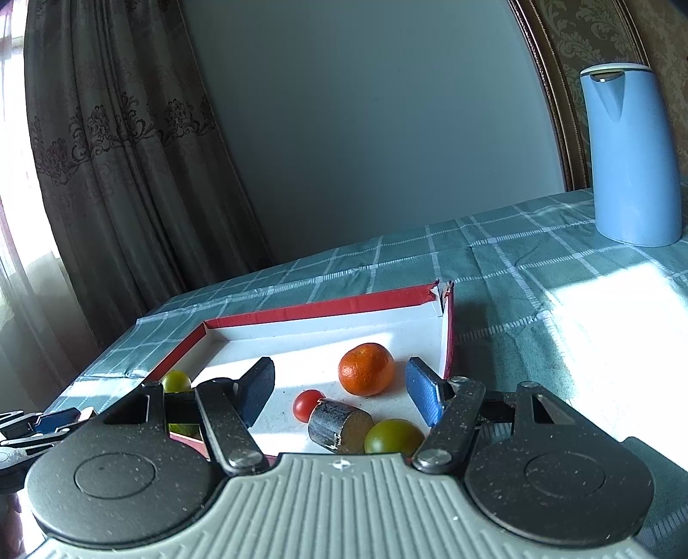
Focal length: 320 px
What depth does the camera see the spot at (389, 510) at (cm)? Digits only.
4.3

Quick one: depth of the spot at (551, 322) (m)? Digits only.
0.232

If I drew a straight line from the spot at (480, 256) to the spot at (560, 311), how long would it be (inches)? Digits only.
6.8

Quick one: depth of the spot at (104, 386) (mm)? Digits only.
401

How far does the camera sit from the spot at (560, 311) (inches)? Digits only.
9.4

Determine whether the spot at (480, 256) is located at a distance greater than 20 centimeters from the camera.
yes

